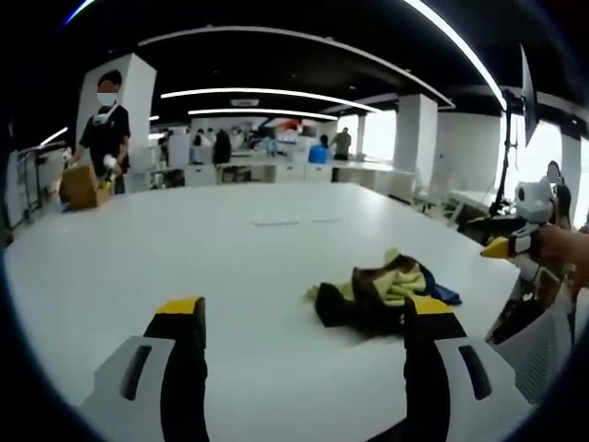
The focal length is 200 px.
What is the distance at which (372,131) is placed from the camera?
5.102 metres

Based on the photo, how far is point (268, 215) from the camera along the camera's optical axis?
663 millimetres

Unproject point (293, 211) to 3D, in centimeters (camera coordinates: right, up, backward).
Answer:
(-3.6, 2.4, -71.9)

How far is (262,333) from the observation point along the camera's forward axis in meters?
0.233

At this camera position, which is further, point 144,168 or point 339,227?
point 144,168

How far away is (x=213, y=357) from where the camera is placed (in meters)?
0.181

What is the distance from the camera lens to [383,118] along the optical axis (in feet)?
15.234

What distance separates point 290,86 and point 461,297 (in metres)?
4.968

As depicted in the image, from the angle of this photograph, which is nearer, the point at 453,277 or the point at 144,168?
the point at 453,277

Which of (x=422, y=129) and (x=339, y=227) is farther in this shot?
(x=422, y=129)

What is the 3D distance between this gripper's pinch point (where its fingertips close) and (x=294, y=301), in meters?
0.196

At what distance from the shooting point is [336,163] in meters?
2.905

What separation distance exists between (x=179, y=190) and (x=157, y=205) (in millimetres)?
303

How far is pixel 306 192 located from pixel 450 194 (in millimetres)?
1922

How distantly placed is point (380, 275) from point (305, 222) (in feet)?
1.206

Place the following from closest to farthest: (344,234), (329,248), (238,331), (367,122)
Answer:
(238,331), (329,248), (344,234), (367,122)

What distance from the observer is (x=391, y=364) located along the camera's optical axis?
0.182 meters

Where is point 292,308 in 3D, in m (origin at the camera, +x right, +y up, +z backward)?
(-0.017, -0.143, -0.287)

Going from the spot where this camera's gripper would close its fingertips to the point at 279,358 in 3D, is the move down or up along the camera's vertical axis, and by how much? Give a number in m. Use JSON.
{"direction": "down", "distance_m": 0.125}

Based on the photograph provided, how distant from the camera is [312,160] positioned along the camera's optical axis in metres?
2.682

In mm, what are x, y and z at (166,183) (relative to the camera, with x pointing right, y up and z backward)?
(-1863, 465, -2159)

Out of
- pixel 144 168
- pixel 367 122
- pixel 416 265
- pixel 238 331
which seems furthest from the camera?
pixel 367 122

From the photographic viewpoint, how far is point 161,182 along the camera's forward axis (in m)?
2.130

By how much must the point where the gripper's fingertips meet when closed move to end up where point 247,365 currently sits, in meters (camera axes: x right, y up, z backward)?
(-0.066, -0.129, -0.057)

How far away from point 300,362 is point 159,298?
262 mm

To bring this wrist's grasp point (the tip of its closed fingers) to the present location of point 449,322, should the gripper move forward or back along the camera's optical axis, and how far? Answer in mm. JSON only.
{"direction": "back", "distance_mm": 60}

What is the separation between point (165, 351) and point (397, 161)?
4.769 metres
